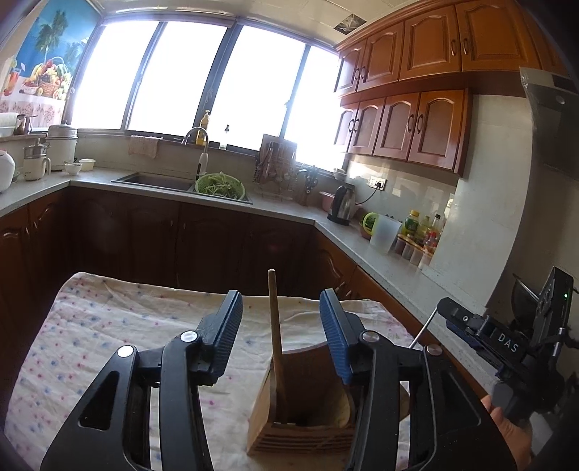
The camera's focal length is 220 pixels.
Quick one: depth of the wooden-handled utensil located at (275, 337)?
=> about 170 millimeters
Relative to the camera, is the wooden utensil holder located at (308, 409) farther off than the spot at pixel (192, 342)? Yes or no?
=> yes
Please report the distance between the lens and the green colander located at (219, 186).
=> about 1290 millimeters
How far away from the viewer does the spot at pixel (422, 275) sit?
=> about 818 millimeters
In this picture, how far from the camera is the flowered cloth located at (108, 333)?
=> about 265 millimeters
Is it more than 2000 millimeters from the camera to the spot at pixel (258, 233)? Yes or no?
=> no
How far from the camera would you say the spot at pixel (253, 421) is?
=> about 188 millimeters
the depth at the spot at pixel (198, 129)?
=> about 1321 millimeters
